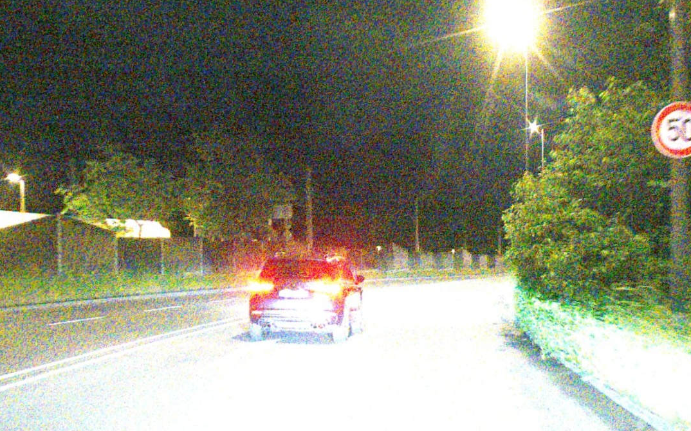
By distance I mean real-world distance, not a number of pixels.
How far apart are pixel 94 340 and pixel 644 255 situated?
9.56 meters

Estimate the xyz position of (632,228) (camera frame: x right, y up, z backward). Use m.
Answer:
(4.66, -0.19, -16.71)

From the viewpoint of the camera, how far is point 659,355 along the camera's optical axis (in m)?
8.61

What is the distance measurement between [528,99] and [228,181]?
50.7ft

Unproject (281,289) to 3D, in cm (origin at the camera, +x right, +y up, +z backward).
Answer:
(-110, -121, -1795)

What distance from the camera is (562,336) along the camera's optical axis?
1629 cm

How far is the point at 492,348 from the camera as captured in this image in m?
18.8

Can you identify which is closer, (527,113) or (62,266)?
(62,266)

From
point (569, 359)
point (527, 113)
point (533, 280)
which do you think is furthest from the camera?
point (527, 113)

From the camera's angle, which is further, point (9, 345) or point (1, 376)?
point (9, 345)

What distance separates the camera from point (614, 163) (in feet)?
51.2

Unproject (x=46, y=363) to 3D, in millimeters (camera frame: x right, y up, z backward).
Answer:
(-4155, -1980, -14583)

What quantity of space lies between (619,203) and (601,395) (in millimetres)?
6951

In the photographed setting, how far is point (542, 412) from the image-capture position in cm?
1065

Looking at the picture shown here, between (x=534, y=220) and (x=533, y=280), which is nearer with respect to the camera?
(x=534, y=220)

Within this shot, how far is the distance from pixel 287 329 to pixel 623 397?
801cm

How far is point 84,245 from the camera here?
38566mm

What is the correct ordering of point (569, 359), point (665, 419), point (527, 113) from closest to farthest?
point (665, 419), point (569, 359), point (527, 113)

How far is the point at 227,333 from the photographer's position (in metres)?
21.0

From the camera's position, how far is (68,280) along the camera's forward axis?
3407cm

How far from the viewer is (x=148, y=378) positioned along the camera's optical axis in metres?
13.1

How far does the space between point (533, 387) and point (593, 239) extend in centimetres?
292

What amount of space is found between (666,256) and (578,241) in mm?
1365
